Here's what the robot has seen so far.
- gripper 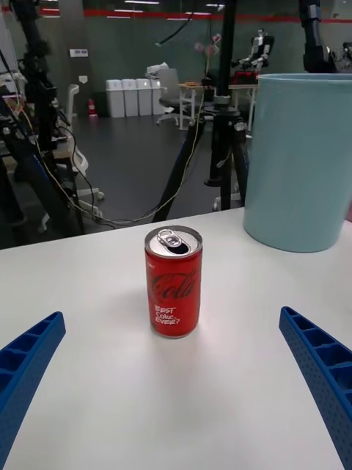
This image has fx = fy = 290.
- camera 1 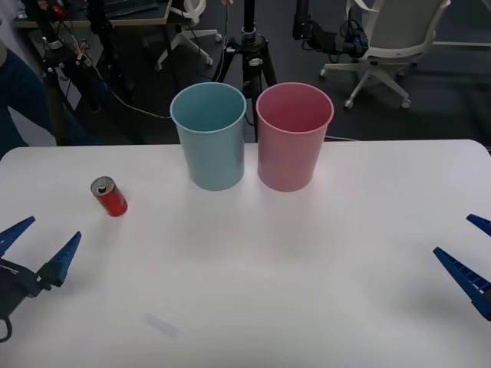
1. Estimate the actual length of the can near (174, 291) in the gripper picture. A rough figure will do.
110 mm
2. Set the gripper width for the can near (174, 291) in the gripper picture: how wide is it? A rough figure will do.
49 mm
